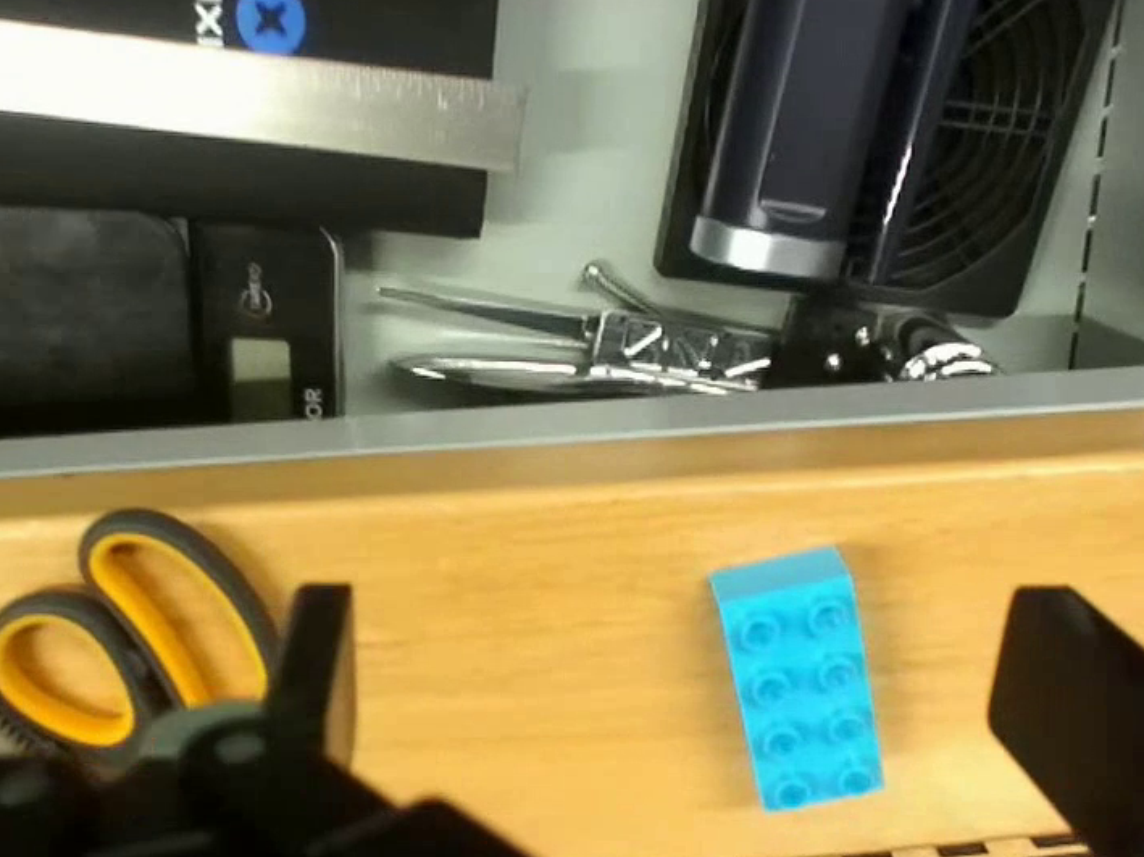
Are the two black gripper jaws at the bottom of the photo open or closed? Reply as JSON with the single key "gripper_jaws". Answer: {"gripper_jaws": "open"}
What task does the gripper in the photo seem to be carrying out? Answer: Picking up the blue toy brick
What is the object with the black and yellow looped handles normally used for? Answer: Cutting things such as paper
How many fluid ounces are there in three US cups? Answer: Three US cups equal 24 US fluid ounces.
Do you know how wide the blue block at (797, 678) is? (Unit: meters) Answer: 0.035 meters
